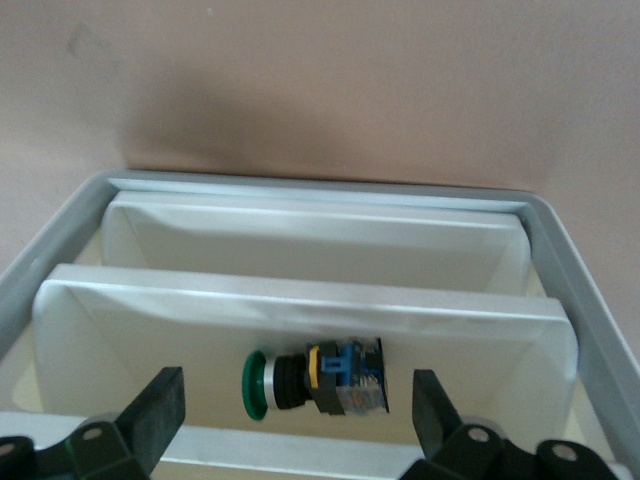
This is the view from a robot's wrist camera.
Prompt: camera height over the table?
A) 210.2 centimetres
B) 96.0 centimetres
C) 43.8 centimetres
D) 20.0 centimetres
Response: D

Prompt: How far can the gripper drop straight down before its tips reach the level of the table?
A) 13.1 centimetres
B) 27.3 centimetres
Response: A

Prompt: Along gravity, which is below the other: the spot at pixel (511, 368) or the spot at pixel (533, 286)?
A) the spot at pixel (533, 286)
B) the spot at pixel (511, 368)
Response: A

